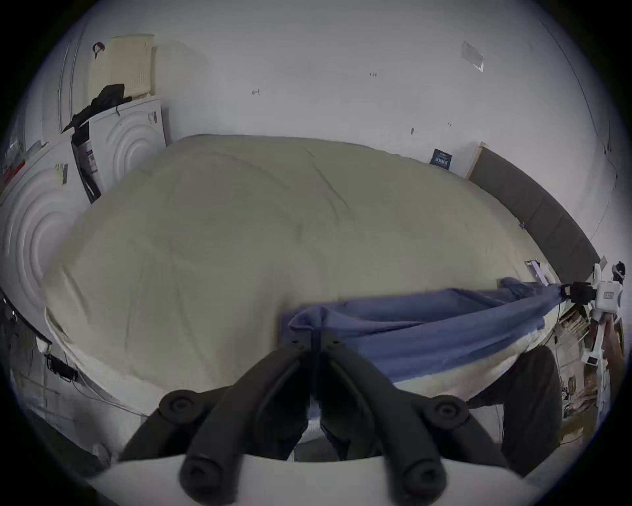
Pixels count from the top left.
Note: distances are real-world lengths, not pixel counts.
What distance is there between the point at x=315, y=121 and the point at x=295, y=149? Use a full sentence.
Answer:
In the real scene, the point at x=315, y=121 and the point at x=295, y=149 are separated by 41.0 cm, point to point.
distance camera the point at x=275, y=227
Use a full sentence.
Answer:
Relative to the camera, the point at x=275, y=227 sits at a depth of 33.0 cm.
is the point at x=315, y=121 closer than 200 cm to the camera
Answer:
Yep
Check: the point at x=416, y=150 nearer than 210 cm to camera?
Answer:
Yep
